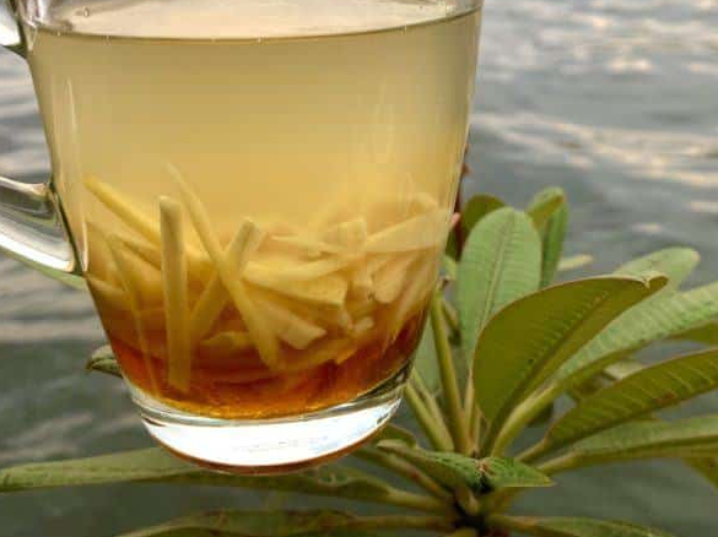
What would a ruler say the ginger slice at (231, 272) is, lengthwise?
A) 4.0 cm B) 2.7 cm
A) 4.0 cm
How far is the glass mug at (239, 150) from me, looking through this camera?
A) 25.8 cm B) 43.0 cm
A) 25.8 cm
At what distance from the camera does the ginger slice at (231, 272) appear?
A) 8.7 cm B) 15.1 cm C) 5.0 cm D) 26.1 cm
D) 26.1 cm
